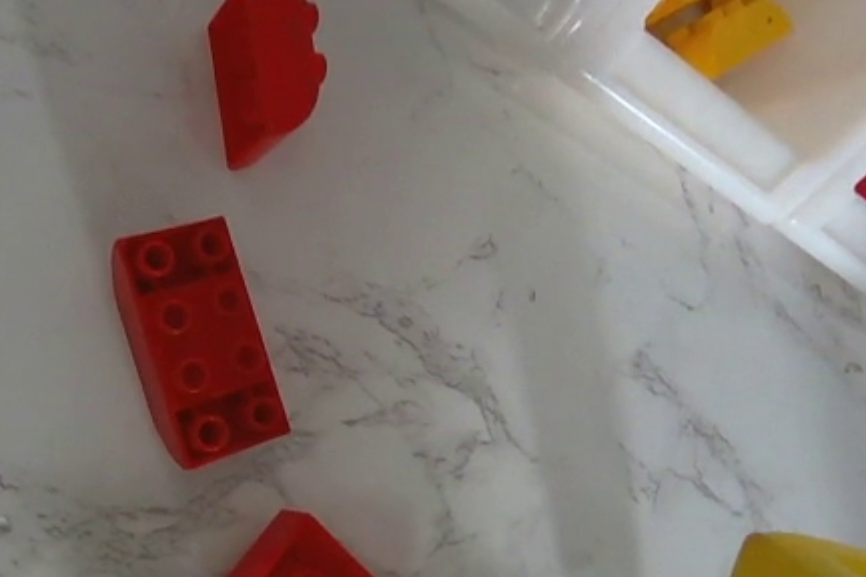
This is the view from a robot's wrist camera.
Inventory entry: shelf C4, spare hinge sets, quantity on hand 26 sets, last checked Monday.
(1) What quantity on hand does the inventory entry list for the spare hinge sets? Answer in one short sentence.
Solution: The entry lists 26 sets on hand.
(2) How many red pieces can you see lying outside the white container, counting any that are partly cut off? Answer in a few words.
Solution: Three red pieces
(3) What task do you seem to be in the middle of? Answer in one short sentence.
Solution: I seem to be sorting toy building bricks into a container with compartments.
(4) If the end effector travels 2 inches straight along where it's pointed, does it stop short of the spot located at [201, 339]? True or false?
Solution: true
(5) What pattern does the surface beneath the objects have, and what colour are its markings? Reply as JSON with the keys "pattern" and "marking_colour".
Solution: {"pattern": "marble veining", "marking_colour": "grey"}
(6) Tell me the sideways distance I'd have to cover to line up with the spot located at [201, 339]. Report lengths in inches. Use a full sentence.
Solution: Centering the tool tip on the spot located at [201, 339] calls for a sideways translation of 1.4 inches left.
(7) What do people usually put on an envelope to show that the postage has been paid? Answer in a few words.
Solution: A postage stamp
